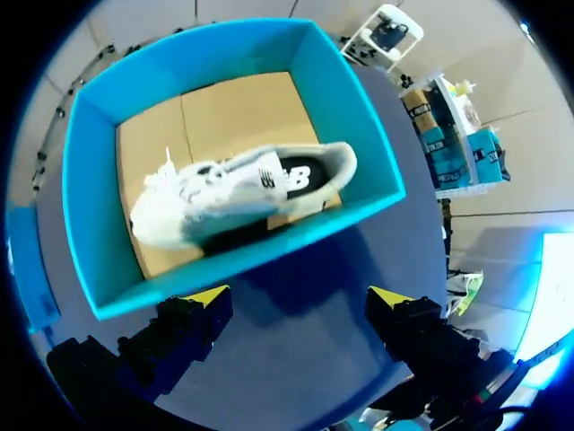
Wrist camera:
Q1. What's the camera depth reading for the surface at (352, 255), in inches? Use a full sentence.
A1. From where the picture was taken, the surface at (352, 255) is about 13.0 inches away.

Q2. How long would a straight line from the surface at (291, 312) to the surface at (161, 132) be, in inches? Use a full sentence.
A2. A straight line from the surface at (291, 312) to the surface at (161, 132) would be 14.6 inches long.

Q3. Is the gap between the camera and the surface at (369, 67) smaller than 9 inches? Return a boolean.
A3. false

Q4. If I'm looking through this camera, how far away is the surface at (254, 213), in inches? Use a full sentence.
A4. The surface at (254, 213) appears at a camera distance of 6.9 inches.

